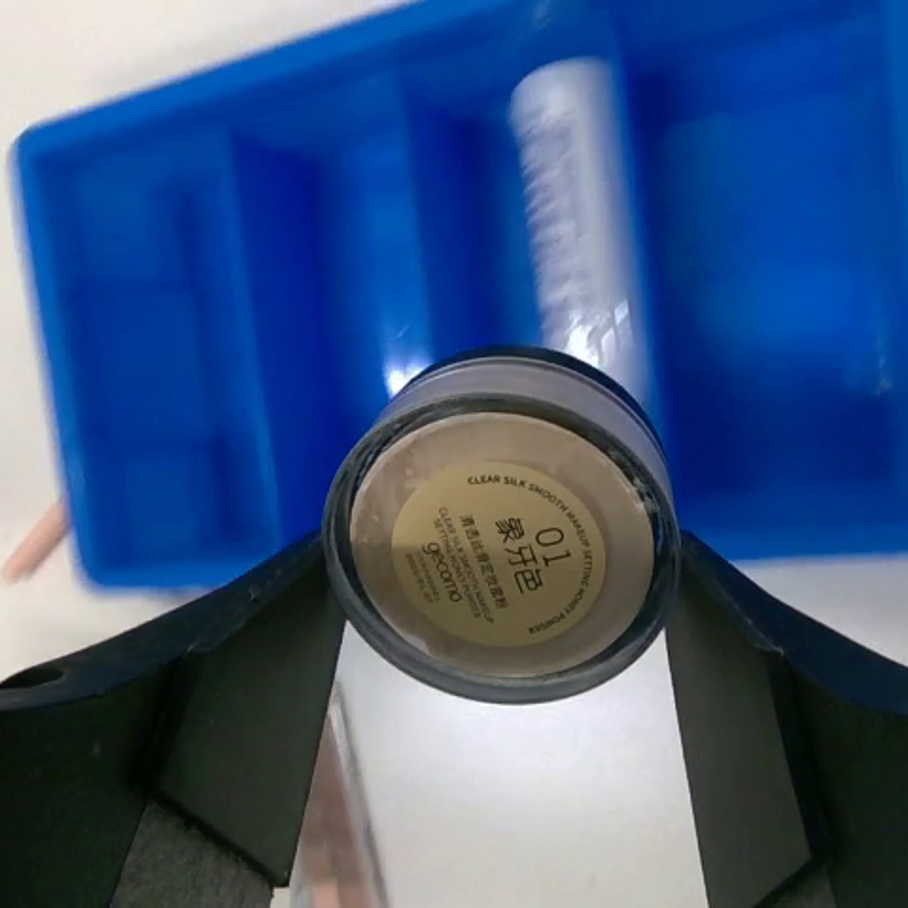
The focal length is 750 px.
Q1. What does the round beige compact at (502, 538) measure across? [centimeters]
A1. About 5.8 cm

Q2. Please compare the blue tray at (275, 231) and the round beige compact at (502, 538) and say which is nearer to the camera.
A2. The round beige compact

